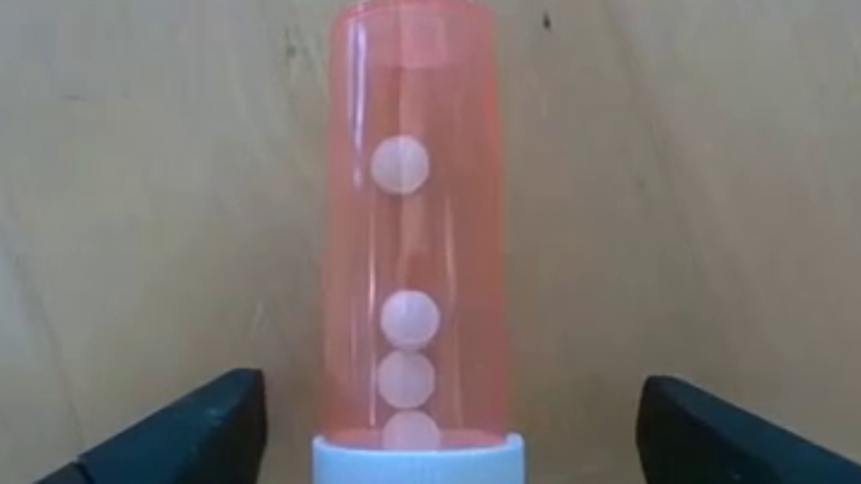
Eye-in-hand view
Question: Does the ray from the fingers go within 1.7 centimeters of the pink bottle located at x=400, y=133?
A) No B) Yes
Answer: A

Question: Compute the distance between the fingertips and the white cap located at x=378, y=480. A rough figure will do.
Answer: 2 centimeters.

